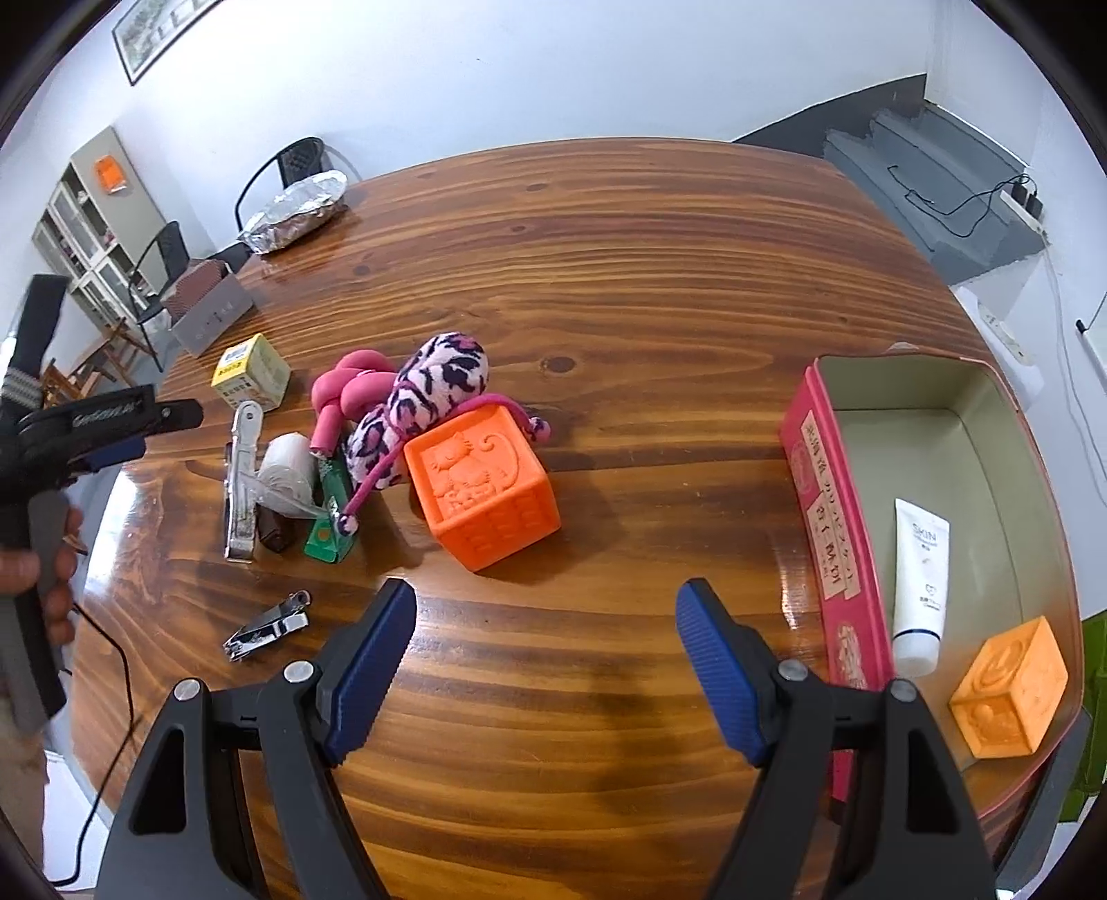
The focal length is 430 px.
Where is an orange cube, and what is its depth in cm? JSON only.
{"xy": [485, 485], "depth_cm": 17.4}
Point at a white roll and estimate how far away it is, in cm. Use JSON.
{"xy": [288, 464], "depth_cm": 21.6}
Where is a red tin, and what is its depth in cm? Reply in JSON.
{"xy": [831, 527], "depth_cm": 16.2}
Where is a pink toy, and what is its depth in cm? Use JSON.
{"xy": [346, 395], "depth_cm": 21.7}
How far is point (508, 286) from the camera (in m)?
0.324
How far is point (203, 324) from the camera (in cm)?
37.3
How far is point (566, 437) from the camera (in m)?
0.243
